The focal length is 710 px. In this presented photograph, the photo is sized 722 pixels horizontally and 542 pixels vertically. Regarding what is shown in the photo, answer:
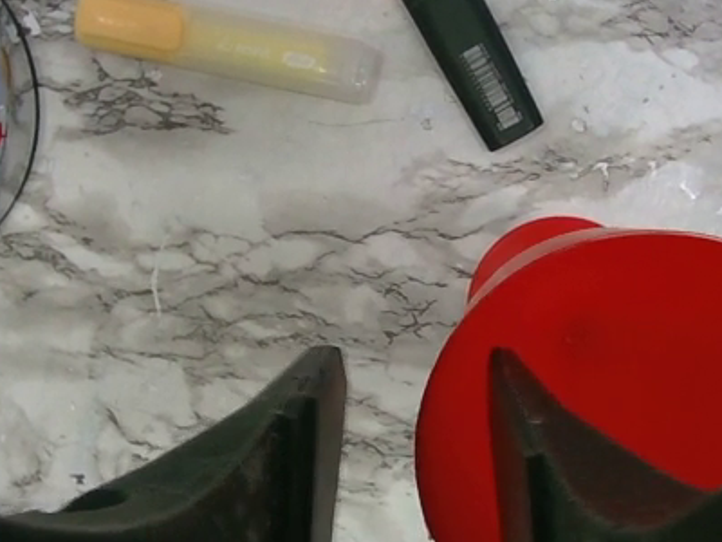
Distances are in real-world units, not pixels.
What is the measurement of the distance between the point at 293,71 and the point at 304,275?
82mm

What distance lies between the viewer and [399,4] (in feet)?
0.911

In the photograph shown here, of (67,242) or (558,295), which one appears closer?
(558,295)

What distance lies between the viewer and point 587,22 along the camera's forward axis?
0.266 meters

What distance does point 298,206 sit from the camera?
0.969ft

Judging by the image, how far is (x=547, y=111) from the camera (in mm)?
273

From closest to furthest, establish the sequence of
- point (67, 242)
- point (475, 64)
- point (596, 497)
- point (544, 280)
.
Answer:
point (596, 497) → point (544, 280) → point (475, 64) → point (67, 242)

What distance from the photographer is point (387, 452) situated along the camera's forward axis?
0.303 metres

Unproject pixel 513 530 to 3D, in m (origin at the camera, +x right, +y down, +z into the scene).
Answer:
(0.021, 0.036, 0.096)

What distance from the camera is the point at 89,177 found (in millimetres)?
309

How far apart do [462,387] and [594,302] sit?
3.5cm

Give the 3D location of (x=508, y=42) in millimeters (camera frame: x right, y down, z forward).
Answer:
(58, -89, 272)

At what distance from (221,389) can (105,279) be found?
0.222 feet

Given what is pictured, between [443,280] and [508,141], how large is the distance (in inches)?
2.44

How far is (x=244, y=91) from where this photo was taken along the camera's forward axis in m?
0.293

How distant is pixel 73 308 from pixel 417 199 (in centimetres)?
15.6

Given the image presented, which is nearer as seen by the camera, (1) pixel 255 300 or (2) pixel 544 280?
(2) pixel 544 280

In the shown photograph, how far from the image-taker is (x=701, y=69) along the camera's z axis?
0.857 ft

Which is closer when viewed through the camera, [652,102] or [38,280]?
[652,102]

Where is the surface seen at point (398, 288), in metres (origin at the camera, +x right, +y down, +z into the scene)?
(0.016, 0.007, 0.293)

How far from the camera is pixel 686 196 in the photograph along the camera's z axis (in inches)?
10.56

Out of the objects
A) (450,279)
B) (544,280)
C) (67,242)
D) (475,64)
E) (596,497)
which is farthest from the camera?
(67,242)

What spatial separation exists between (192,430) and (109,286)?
0.071 m
